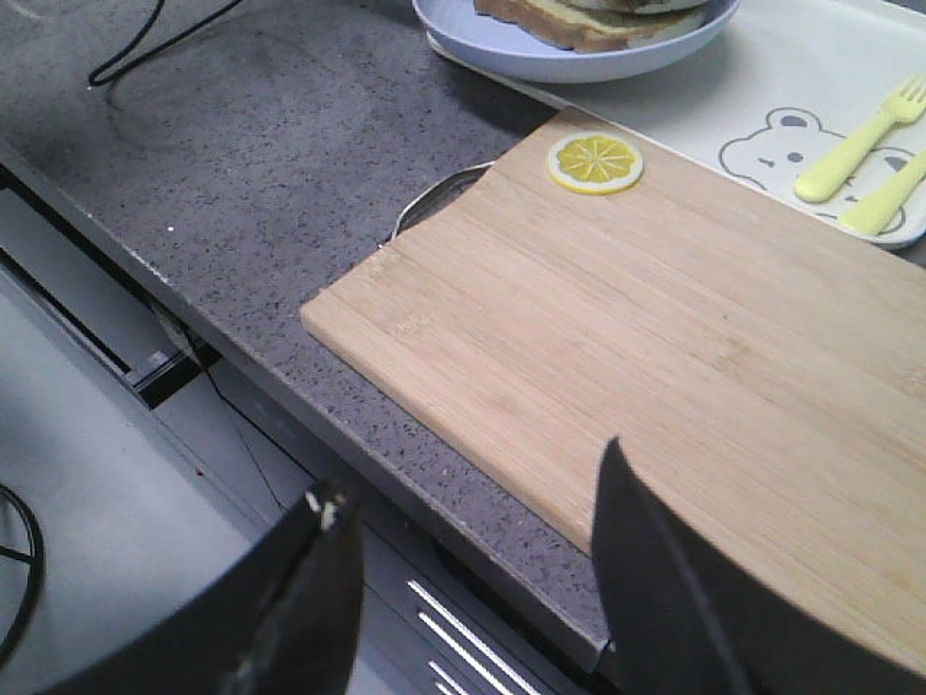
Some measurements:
Q1. What distance lies between the bread at pixel (583, 29) and the tips of the gripper in inches? Use a full sentence.
A1. Right now, the bread at pixel (583, 29) is 17 in from the gripper tips.

Q2. sideways offset the lemon slice vs gripper
In inches, please. Use a full sentence.
A2. To be in line with the lemon slice, the fingertips should slide 3 in to the right.

Q3. Does the wooden cutting board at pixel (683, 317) sit on the left-hand side of the gripper in this picture?
A3. No

Q4. How far forward until the jaws are level with the wooden cutting board in inches? Use a full sentence.
A4. The approach-axis offset between the TCP and the wooden cutting board is 10 in.

Q5. What forward advance puts the fingertips level with the lemon slice in inches? Use a full sentence.
A5. The fingertips would draw level with the lemon slice after a forward move of 14 in.

